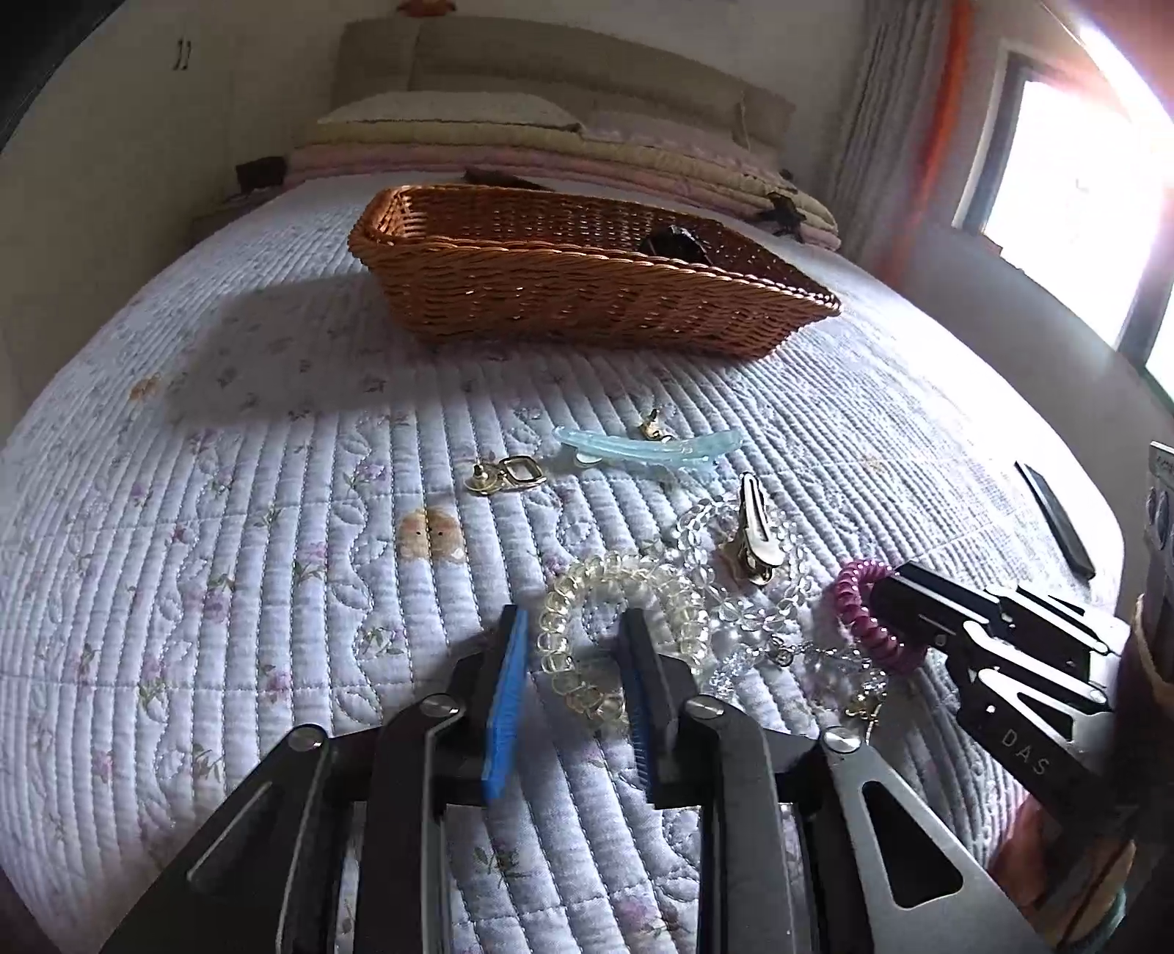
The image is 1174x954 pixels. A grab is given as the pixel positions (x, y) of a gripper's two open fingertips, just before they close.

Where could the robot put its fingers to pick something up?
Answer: [[710, 531], [793, 545]]

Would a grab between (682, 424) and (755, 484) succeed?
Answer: Yes

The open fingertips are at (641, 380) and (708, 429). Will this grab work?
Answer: No

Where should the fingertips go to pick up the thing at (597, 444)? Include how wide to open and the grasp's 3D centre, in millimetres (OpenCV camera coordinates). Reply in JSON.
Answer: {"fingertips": [[670, 423], [710, 498]], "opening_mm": 45, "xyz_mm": [46, -19, 184]}

